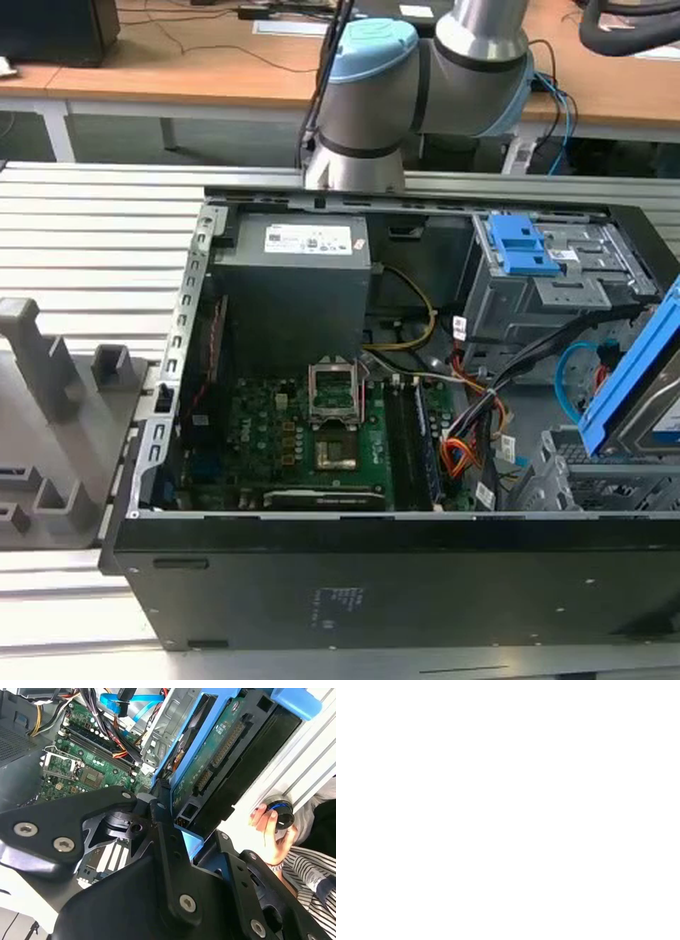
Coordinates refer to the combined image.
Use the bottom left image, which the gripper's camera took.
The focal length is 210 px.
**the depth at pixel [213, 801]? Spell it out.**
One hundred twelve millimetres.

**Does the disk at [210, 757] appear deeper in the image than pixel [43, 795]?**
No.

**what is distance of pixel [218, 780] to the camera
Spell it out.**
One hundred six millimetres.

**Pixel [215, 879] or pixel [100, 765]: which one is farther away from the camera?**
Pixel [100, 765].

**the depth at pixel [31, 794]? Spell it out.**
Four hundred thirty-three millimetres.

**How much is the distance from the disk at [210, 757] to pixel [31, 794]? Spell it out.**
Four hundred forty-nine millimetres.

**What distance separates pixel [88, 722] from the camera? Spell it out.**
Three hundred seventy-nine millimetres.

